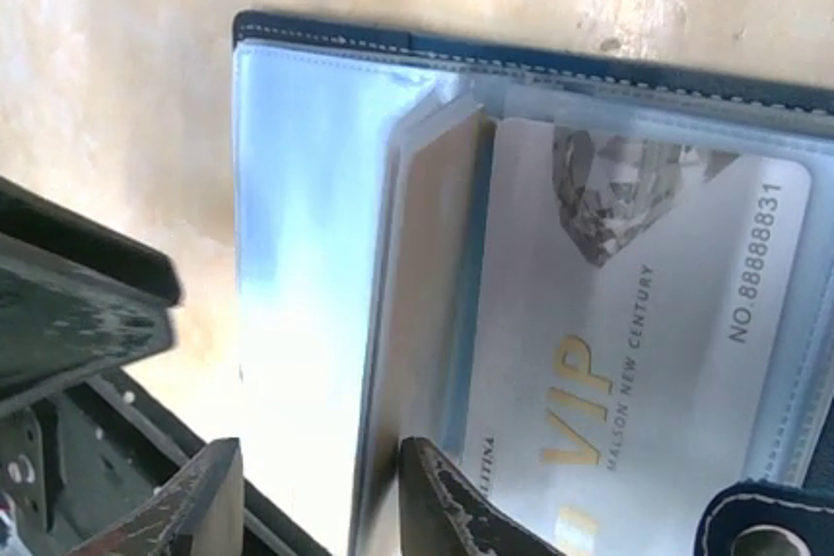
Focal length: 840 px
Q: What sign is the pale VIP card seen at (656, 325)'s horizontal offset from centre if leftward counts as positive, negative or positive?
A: negative
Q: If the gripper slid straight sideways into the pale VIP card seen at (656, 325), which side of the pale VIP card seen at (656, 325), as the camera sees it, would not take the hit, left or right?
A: right
